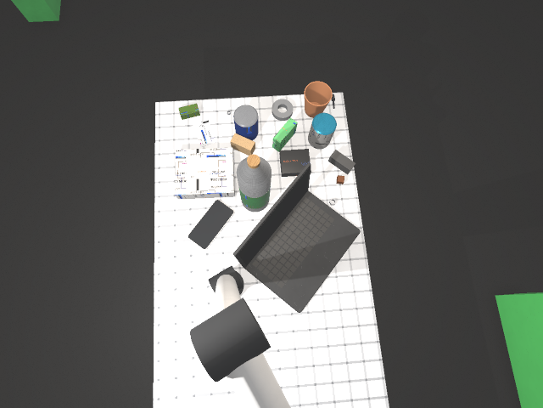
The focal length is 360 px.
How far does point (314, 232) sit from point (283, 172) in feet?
0.675

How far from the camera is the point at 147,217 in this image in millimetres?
1840

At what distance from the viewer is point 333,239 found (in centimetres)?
109.1

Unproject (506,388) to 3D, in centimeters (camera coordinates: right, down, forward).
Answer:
(108.5, 85.4, 167.6)

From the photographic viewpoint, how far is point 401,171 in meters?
1.949

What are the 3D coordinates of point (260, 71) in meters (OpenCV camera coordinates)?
(-0.066, -0.760, 2.086)

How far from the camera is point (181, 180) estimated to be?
108.9 centimetres

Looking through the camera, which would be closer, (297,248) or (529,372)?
(297,248)

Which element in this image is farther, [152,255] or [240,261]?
[152,255]

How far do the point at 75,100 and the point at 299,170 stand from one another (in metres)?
1.529

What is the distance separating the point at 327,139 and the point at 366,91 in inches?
44.17

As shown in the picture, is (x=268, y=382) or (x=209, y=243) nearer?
(x=268, y=382)

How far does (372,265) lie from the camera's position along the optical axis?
5.936 ft

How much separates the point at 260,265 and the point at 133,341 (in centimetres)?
98.0

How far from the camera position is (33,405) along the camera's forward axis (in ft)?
5.246

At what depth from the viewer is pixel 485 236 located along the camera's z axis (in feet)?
6.124

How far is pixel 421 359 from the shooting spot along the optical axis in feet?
5.572
